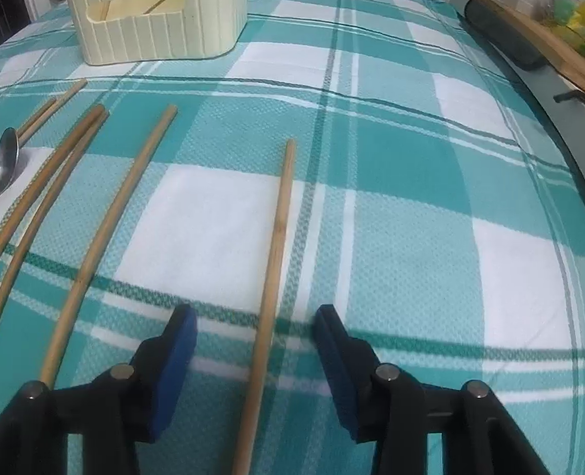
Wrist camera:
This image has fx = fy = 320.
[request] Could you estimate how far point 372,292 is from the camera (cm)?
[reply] 13.6 centimetres
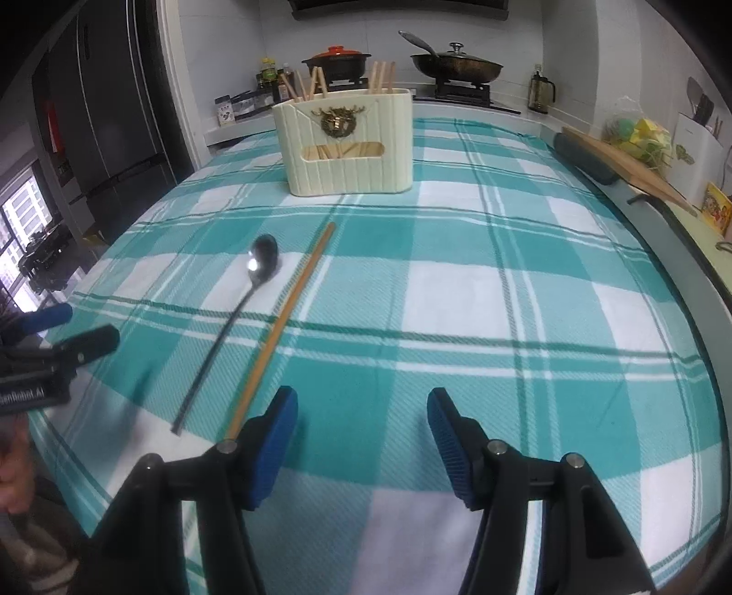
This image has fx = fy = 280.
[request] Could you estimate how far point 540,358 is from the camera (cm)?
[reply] 15.8 centimetres
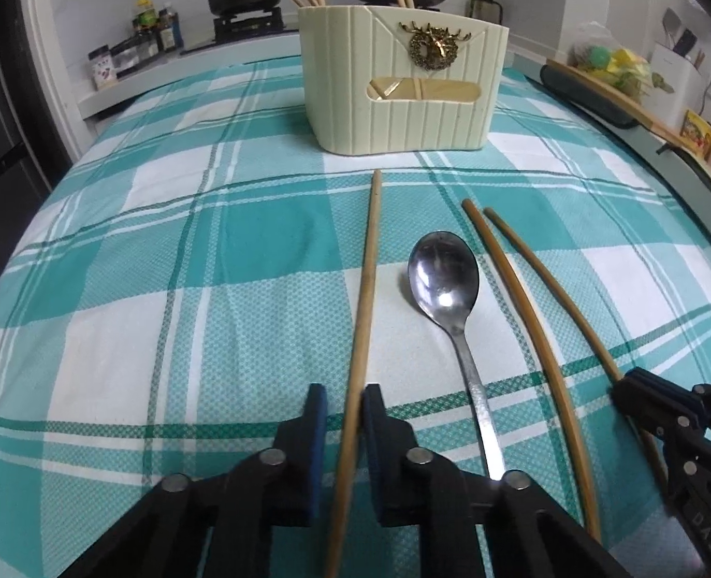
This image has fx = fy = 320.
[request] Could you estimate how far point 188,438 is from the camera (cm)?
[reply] 10.9 centimetres
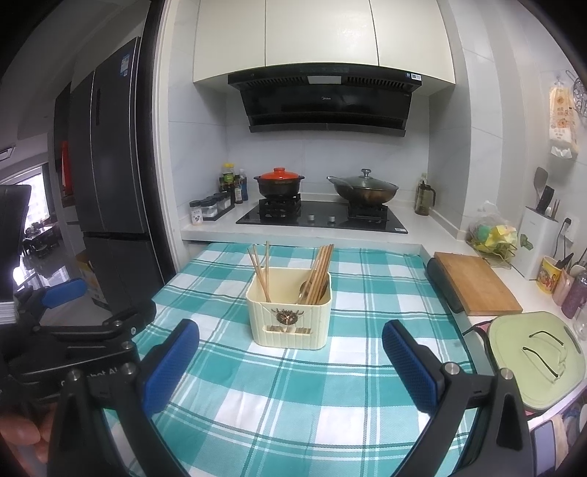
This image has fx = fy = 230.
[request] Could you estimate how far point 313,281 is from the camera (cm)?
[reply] 48.4 centimetres
